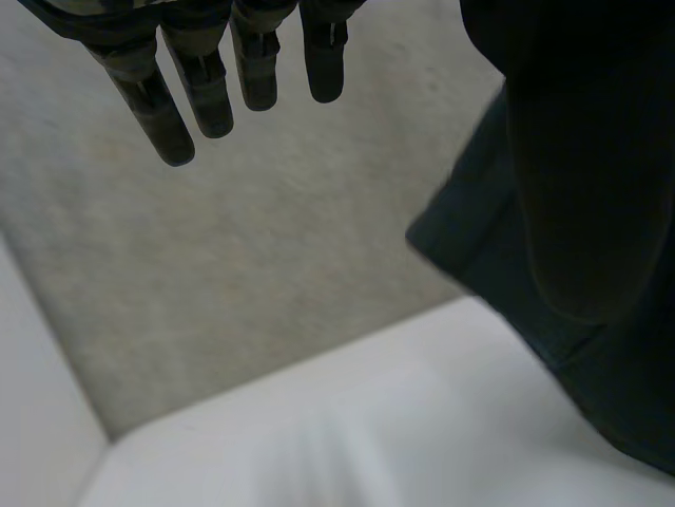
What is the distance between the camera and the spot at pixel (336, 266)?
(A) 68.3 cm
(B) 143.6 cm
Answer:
A
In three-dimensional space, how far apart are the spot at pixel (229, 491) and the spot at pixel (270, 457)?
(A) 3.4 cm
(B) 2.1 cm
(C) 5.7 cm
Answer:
C
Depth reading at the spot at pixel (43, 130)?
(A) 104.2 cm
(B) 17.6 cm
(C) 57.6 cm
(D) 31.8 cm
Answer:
C
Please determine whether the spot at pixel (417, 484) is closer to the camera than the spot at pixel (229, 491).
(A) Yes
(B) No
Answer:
A
